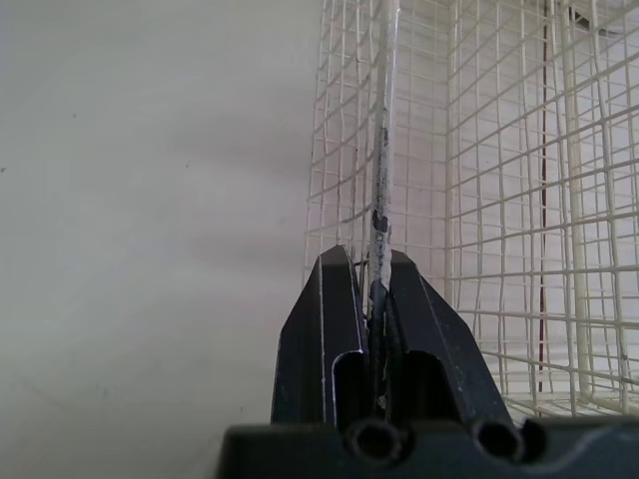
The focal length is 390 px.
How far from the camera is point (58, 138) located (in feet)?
0.490

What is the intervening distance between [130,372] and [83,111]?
10.5cm

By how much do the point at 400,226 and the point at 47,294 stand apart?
0.516 ft

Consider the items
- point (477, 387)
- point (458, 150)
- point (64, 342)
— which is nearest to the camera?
point (477, 387)

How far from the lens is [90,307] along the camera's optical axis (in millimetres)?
149

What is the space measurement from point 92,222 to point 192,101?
6.5cm

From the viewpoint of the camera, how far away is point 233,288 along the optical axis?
16.9 centimetres

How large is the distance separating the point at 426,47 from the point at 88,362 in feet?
0.743

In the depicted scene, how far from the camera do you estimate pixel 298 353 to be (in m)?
0.064

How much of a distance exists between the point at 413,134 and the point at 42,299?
18.5 centimetres

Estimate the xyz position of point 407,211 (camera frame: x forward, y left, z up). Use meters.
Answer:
(0.205, -0.046, 0.014)

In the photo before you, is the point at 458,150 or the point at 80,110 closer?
the point at 80,110

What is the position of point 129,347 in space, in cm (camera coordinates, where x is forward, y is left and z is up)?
(15.2, 7.5, -4.3)

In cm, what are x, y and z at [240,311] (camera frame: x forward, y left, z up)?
(16.9, 3.5, -3.2)

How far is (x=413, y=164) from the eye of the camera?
209 millimetres

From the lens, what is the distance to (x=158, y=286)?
15.8cm

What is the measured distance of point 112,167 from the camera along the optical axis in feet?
0.510

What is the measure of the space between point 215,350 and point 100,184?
0.081 m

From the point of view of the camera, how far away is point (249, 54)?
0.589 feet

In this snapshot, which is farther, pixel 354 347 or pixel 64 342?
pixel 64 342

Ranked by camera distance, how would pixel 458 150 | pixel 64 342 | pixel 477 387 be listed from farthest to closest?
pixel 458 150, pixel 64 342, pixel 477 387

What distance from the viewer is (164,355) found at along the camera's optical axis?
0.513ft

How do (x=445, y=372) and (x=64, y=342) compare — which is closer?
(x=445, y=372)
